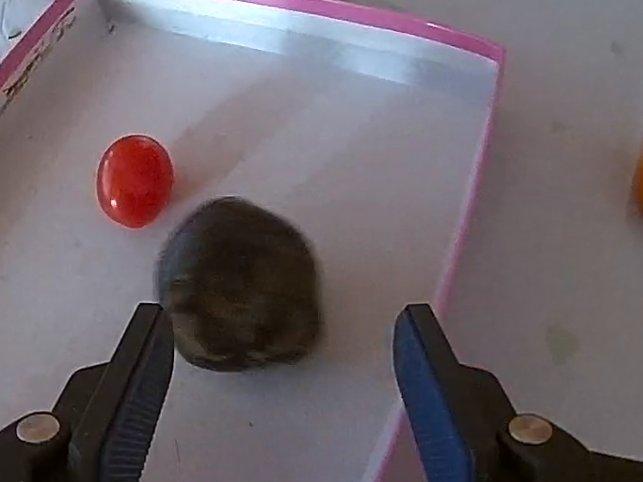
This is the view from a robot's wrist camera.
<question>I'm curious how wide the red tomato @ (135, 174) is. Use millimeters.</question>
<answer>27 mm</answer>
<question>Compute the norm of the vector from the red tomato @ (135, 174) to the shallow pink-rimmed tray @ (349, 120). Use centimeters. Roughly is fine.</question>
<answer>8 cm</answer>
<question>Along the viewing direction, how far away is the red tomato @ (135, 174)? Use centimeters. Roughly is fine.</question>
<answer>19 cm</answer>
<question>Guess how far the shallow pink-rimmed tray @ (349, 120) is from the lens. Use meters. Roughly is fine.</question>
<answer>0.21 m</answer>
